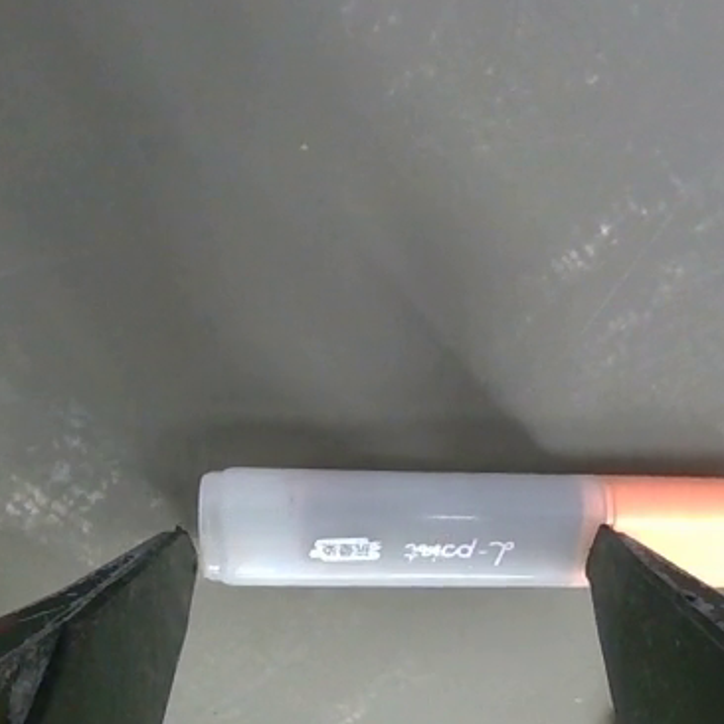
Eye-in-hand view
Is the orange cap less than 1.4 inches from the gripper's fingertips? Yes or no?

no

